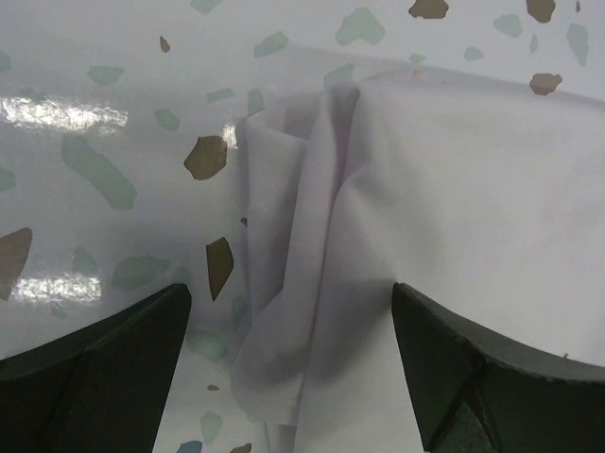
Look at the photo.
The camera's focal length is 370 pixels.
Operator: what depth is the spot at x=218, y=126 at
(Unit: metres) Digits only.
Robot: 0.142
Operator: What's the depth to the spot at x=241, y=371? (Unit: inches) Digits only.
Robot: 6.2
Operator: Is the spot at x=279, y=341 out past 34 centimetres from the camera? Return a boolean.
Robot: False
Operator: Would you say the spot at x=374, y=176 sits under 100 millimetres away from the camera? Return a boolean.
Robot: False
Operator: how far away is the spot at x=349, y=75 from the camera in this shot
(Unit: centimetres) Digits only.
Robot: 15.3
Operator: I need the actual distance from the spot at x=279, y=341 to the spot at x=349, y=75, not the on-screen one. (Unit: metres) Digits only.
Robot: 0.113
